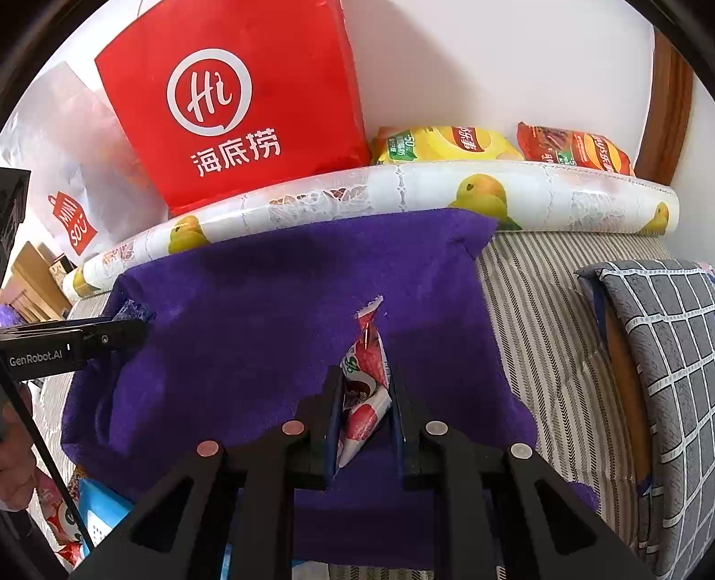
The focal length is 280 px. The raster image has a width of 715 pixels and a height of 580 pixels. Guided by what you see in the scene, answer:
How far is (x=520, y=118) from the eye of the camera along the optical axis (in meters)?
0.27

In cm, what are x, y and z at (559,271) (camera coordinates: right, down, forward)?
(16.7, -1.7, 18.8)

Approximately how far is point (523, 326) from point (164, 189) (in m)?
0.36

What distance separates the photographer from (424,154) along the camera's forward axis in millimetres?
240

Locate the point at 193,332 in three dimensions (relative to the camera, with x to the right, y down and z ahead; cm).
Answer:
(-13.7, 3.4, 20.1)

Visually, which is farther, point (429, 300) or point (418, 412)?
point (429, 300)

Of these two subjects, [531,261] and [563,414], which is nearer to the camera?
[563,414]

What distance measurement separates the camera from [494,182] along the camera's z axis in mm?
180

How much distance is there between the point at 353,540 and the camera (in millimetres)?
96

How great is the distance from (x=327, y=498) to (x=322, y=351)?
0.298ft

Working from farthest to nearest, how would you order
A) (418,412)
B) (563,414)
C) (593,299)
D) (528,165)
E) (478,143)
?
(478,143), (528,165), (593,299), (563,414), (418,412)

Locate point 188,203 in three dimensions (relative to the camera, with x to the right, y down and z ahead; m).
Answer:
(-0.187, -0.098, 0.258)

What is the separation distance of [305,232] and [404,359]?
0.387 feet

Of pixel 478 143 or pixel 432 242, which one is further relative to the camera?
pixel 478 143

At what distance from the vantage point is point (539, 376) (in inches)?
5.59

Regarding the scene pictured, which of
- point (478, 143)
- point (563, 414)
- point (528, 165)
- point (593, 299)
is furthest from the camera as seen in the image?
point (478, 143)

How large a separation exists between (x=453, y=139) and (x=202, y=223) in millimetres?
250

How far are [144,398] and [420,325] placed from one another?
224 mm

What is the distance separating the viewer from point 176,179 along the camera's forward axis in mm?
232

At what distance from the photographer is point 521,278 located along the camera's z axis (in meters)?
0.19

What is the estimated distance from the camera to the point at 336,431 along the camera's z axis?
78mm

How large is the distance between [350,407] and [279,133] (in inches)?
8.36

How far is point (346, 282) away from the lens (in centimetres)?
20.2
